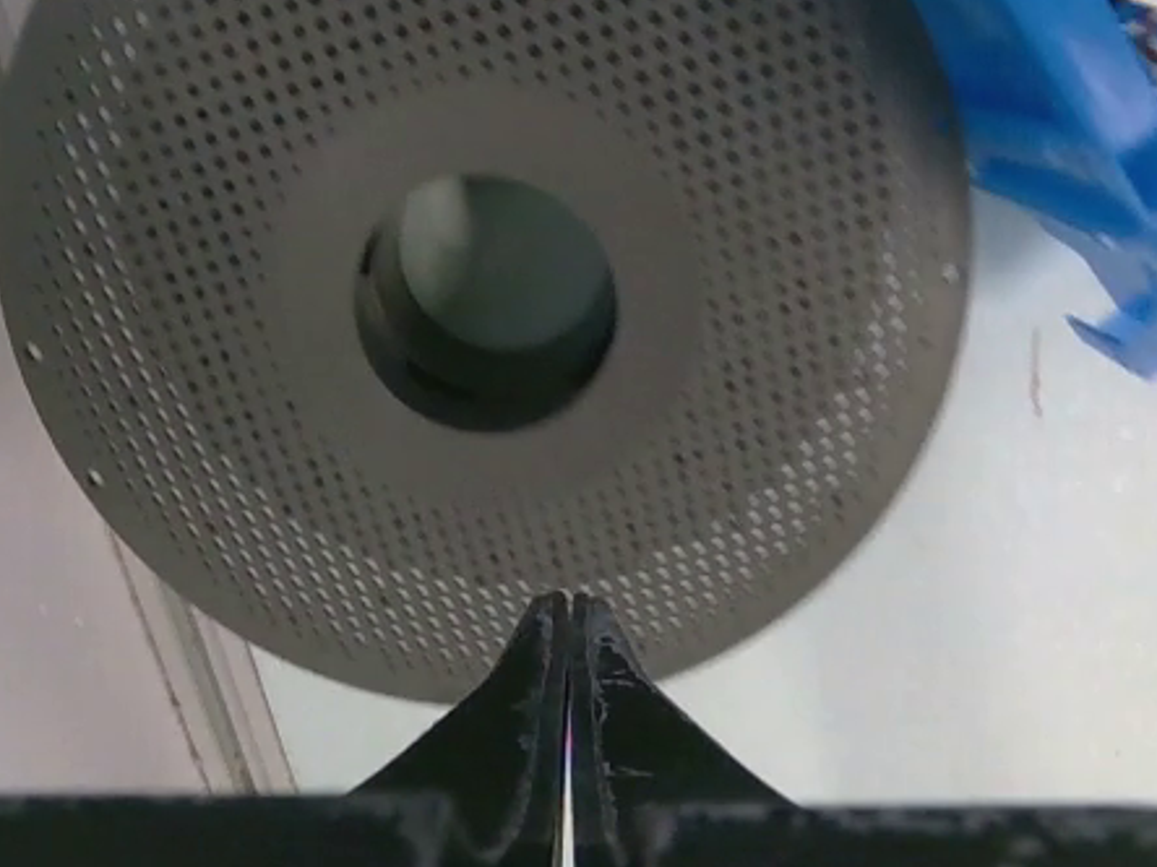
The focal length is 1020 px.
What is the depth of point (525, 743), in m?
0.090
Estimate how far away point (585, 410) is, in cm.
21.8
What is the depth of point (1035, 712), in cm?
33.3
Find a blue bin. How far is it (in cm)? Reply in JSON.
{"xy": [1074, 136], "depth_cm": 16.0}
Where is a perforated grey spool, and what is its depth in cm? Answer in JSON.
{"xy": [269, 40], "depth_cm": 18.7}
